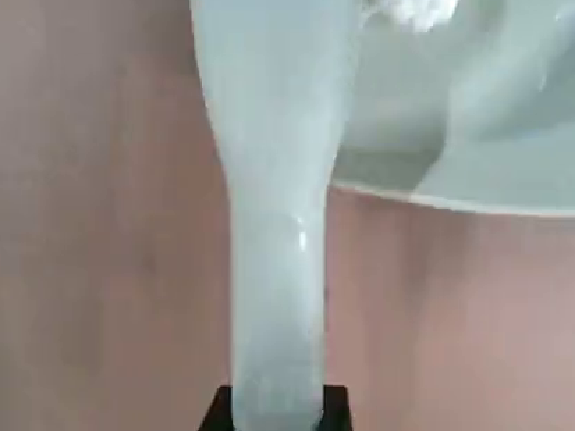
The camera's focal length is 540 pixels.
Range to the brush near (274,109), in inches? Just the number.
5
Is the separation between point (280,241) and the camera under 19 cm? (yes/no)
yes
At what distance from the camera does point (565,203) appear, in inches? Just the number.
7
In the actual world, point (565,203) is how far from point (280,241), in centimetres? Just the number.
12
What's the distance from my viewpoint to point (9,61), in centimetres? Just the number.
21
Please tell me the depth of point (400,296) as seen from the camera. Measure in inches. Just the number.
9
